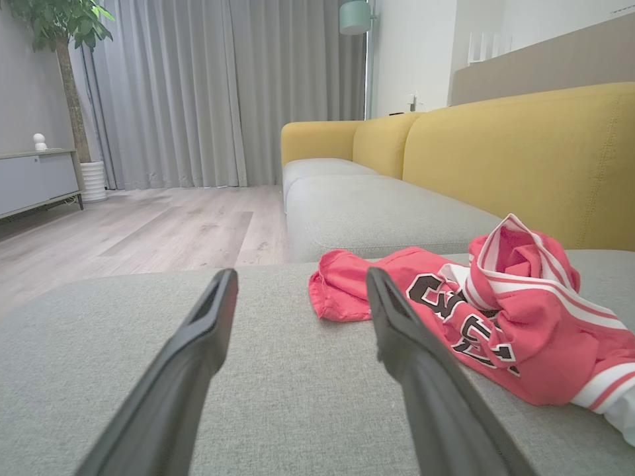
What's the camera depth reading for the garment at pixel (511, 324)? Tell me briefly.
23.9 centimetres.
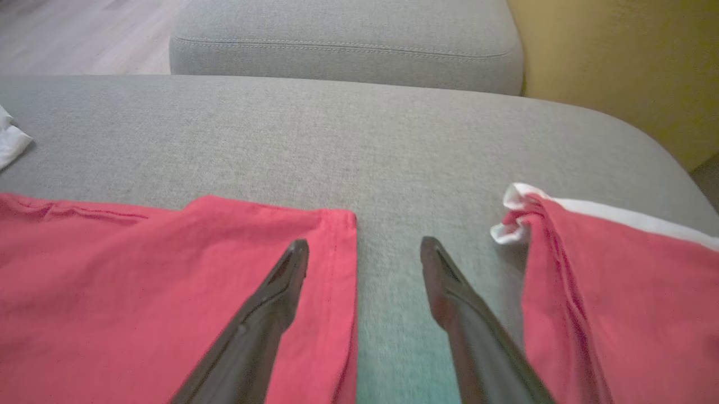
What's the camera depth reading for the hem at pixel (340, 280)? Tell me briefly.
14.3 centimetres.
